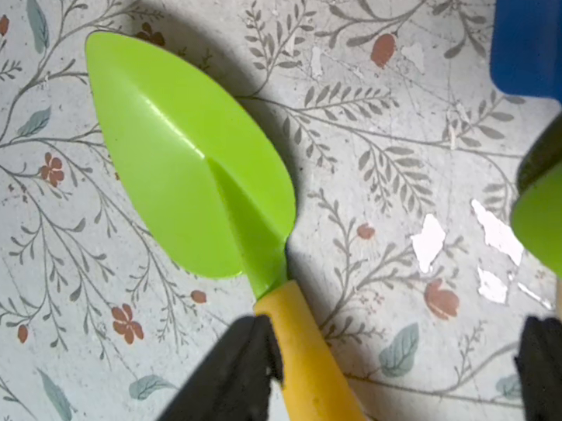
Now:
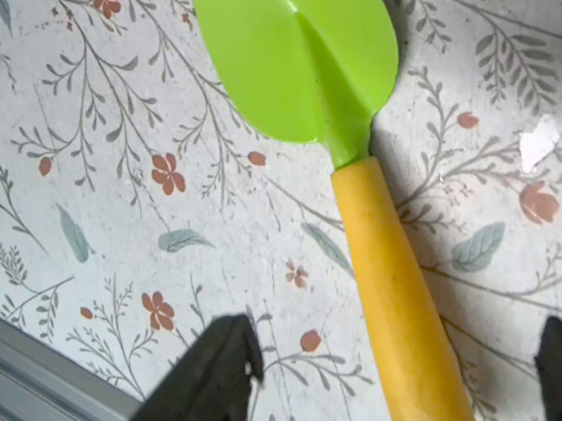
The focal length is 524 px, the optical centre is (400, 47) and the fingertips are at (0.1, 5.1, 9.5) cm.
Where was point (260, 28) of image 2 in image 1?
[175, 177]
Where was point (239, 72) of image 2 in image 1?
[164, 220]
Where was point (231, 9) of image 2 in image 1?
[147, 166]
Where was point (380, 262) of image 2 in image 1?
[303, 387]
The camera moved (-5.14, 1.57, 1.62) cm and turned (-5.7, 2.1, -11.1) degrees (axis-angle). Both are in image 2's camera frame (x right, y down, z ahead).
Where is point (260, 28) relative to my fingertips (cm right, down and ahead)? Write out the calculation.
Same point in image 1: (175, 177)
Lens distortion: small
Without the rotation = (175, 177) rotated by (5.7, -2.1, 11.1) degrees = (140, 78)
Disparity in x = 140 - 260 = -120 px
Pixels from centre = 140 - 400 = -260 px
Depth = (focal length · move right - pixels from centre · move ahead) / disparity = (524 · (-5.14) - (-260) · 1.62) / (-120) = (-2693.36 - (-421.2)) / (-120) = -2272.16 / (-120) = 18.9 cm
Right of the camera = (x - centre x) · depth / focal length = (260 - 400) · 18.9 / 524 = -5.0 cm
Down from the camera = (y - centre y) · depth / focal length = (28 - 47) · 18.9 / 524 = -0.7 cm
From the fingertips = (right, down, depth) - fingertips = (-5.0, -0.7, 18.9) - (0.1, 5.1, 9.5) = (-5.1, -5.8, 9.4) cm
Between the fingers? no
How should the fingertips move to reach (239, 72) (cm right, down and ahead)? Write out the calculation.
Same point in image 1: (164, 220)
Lens distortion: small
Without the rotation = (164, 220) rotated by (5.7, -2.1, 11.1) degrees = (122, 117)
Disparity in x = 122 - 239 = -117 px
Pixels from centre = 122 - 400 = -278 px
Depth = (focal length · move right - pixels from centre · move ahead) / disparity = (524 · (-5.14) - (-278) · 1.62) / (-117) = (-2693.36 - (-450.36)) / (-117) = -2243 / (-117) = 19.2 cm
Right of the camera = (x - centre x) · depth / focal length = (239 - 400) · 19.2 / 524 = -5.9 cm
Down from the camera = (y - centre y) · depth / focal length = (72 - 47) · 19.2 / 524 = 0.9 cm
From the fingertips = (right, down, depth) - fingertips = (-5.9, 0.9, 19.2) - (0.1, 5.1, 9.5) = (-6.0, -4.2, 9.7) cm
Between the fingers? no
